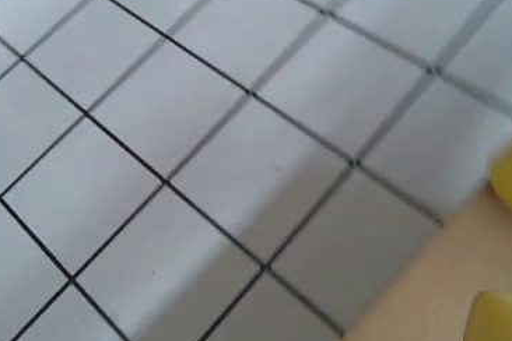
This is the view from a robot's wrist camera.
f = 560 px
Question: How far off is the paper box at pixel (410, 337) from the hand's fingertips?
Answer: ~13.5 cm.

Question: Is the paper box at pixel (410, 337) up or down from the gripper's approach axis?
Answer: Down.

